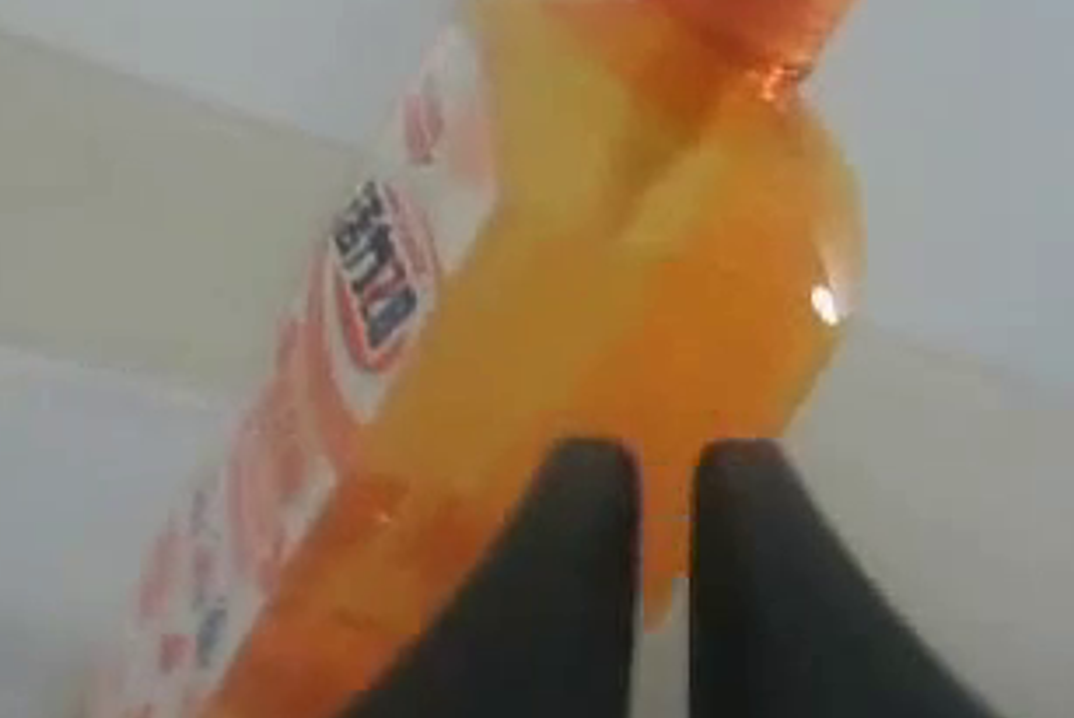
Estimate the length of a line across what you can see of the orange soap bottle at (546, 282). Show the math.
Real size ~ 9.7 cm
Edge pixels: (363, 181), (792, 419)
Size in the image = sqrt((792 - 363)**2 + (419 - 181)**2) = 491 px
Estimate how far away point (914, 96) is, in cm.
74.8
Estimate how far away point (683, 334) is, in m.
0.303
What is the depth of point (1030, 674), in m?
0.615
